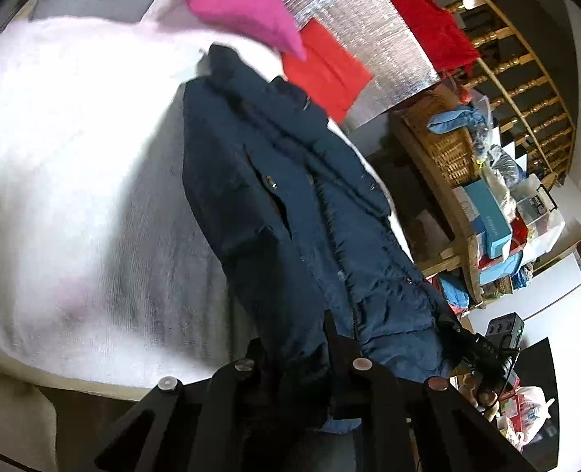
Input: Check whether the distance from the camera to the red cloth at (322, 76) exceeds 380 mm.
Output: yes
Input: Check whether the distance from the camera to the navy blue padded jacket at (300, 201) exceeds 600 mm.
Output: no
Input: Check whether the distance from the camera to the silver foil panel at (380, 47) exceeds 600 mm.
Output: yes
